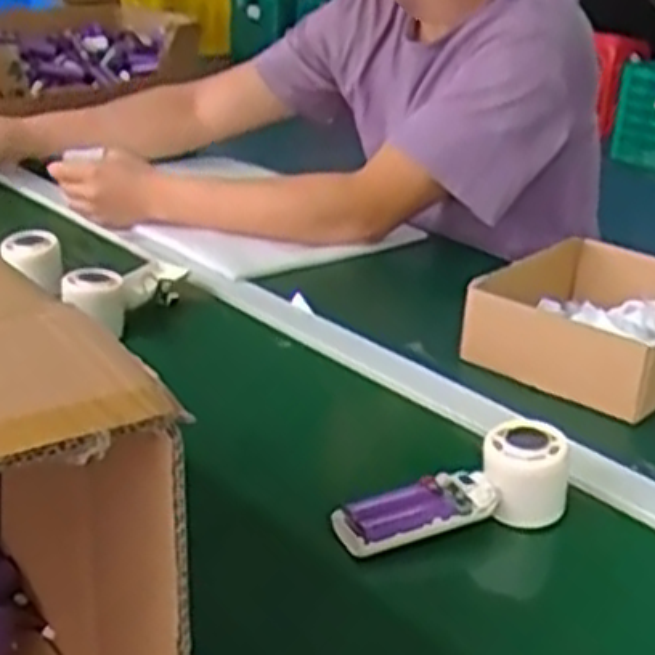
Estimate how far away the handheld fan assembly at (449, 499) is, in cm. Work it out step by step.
Endpoints: (330, 516), (568, 475)
Physical size ≈ 16.1 cm
Apparent size = √((568 − 330)² + (516 − 475)²) = 242 px
Focal length ≈ 1070 px
Depth = focal length × physical size ÷ apparent size = 1070 × 16.1 ÷ 242 = 71.2 cm
